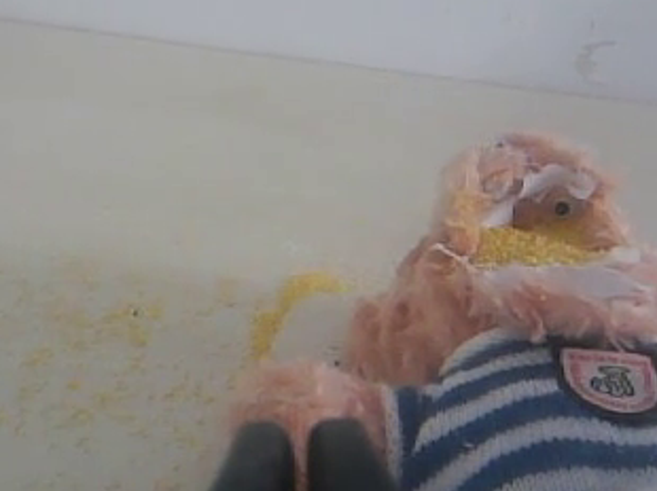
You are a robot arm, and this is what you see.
z offset the point at (609,20) from the point at (416,216) = 118mm
the point at (482,136) z-depth = 616mm
nearest to cam (the point at (577,11)|the point at (613,358)) = The point at (613,358)
Euclidean distance the point at (90,183) to the point at (416,216) = 165mm
the point at (90,183) camera range = 518mm
measured depth of the point at (376,9) = 652mm
